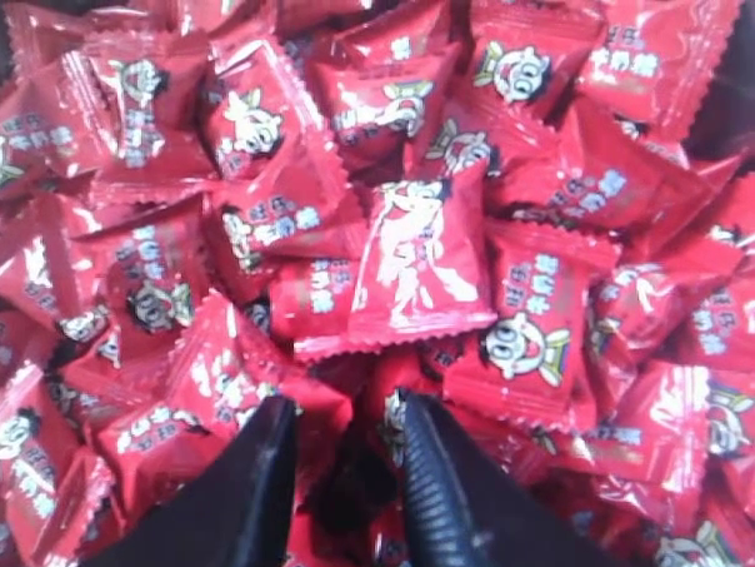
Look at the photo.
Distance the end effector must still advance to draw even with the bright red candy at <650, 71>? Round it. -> About 3 cm.
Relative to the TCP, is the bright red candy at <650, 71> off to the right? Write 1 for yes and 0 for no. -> 1
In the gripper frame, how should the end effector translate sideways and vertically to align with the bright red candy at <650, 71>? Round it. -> 6 cm to the right, 7 cm up.
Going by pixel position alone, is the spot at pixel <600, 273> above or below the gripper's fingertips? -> Above.
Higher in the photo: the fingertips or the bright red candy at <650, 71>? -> The bright red candy at <650, 71>.
